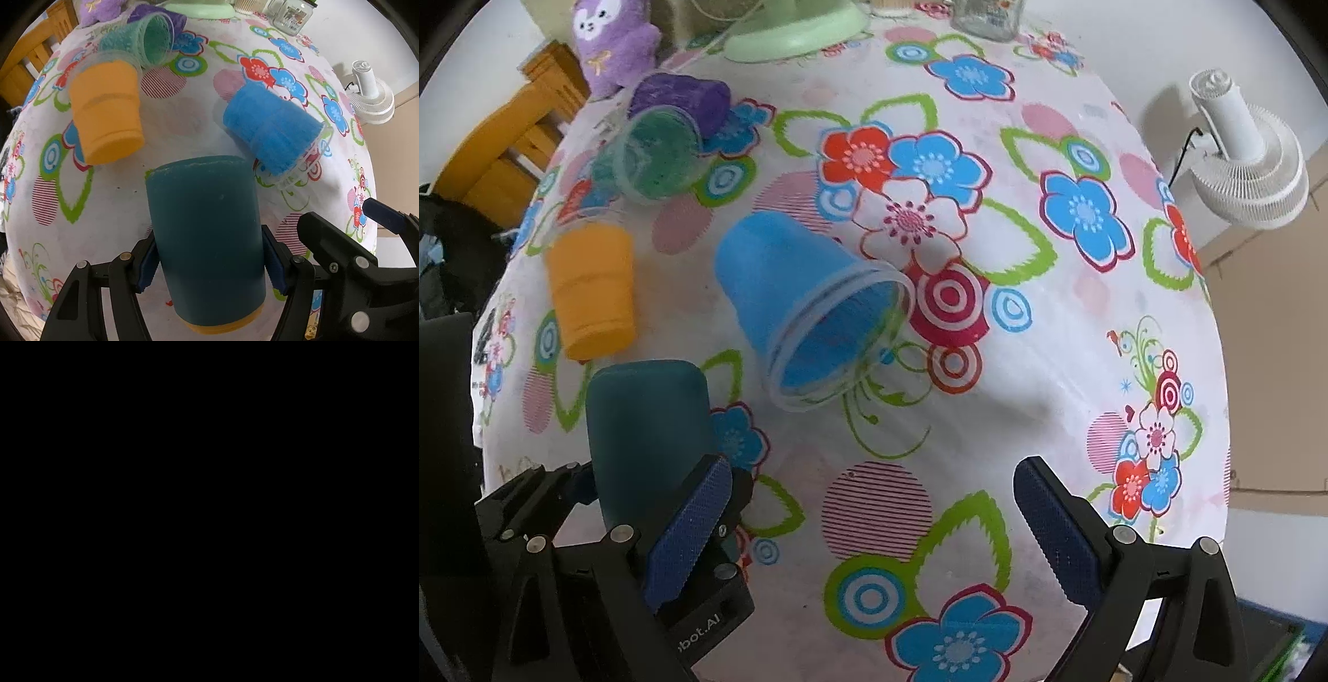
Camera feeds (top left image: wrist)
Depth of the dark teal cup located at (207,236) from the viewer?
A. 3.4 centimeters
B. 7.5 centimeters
B
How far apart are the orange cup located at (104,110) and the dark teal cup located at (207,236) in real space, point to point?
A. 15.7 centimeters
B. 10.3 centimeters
B
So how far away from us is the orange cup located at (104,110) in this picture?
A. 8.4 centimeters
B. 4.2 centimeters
A
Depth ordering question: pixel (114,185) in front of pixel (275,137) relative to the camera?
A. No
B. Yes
A
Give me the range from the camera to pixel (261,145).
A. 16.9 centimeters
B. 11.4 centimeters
B
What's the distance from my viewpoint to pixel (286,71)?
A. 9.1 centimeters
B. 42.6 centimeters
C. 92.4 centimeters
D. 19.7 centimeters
D
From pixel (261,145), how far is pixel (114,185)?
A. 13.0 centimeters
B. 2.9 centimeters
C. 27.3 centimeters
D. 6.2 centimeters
A
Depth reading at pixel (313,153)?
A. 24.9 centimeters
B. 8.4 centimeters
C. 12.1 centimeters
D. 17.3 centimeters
D
